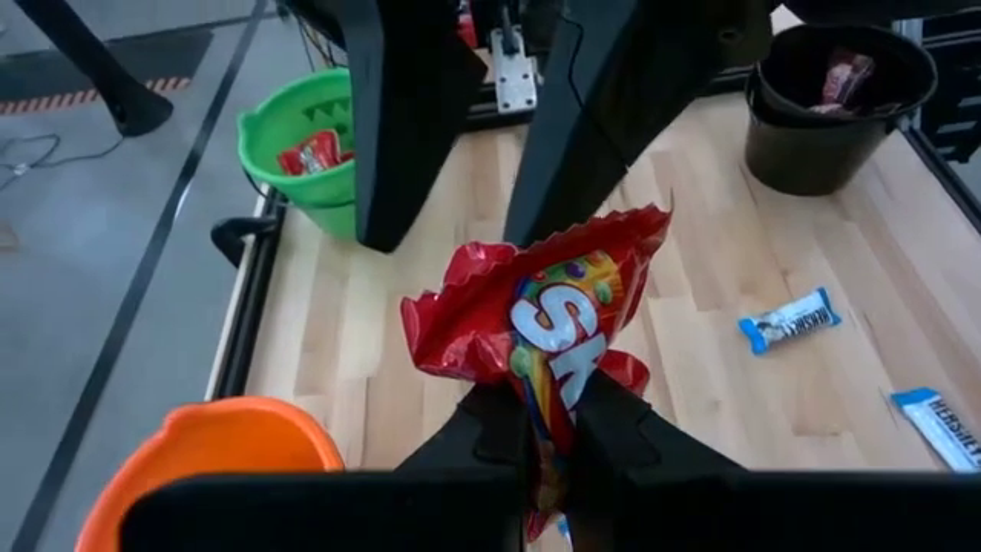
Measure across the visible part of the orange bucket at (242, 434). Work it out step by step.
True span ≈ 14.3 cm
Edge pixels: (99, 496), (314, 419)
Span in pixels = √((314 − 99)² + (496 − 419)²) = 228 px
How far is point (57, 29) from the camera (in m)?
1.820
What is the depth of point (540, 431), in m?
0.080
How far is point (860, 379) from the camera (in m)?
0.411
